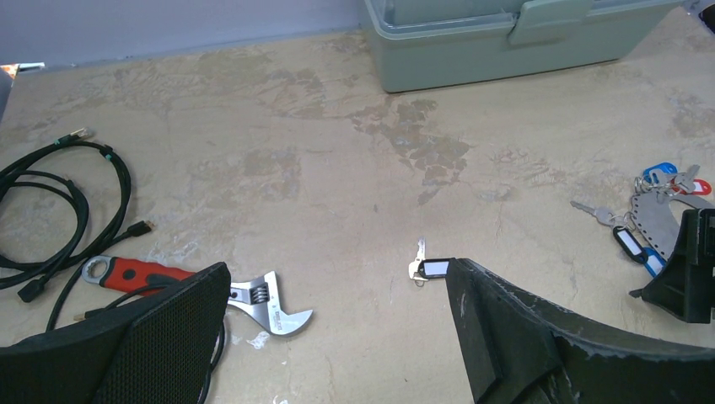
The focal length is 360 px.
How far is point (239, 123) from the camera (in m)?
0.501
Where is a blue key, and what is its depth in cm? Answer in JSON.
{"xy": [666, 167], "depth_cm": 46.9}
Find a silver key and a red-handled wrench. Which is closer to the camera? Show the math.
Silver key: at (604, 215), depth ~ 44.0 cm
Red-handled wrench: at (130, 273), depth ~ 38.3 cm
Comparison: 38.3 < 44.0
Closer to the camera: red-handled wrench
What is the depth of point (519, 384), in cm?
8.4
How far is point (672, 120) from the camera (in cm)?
51.3
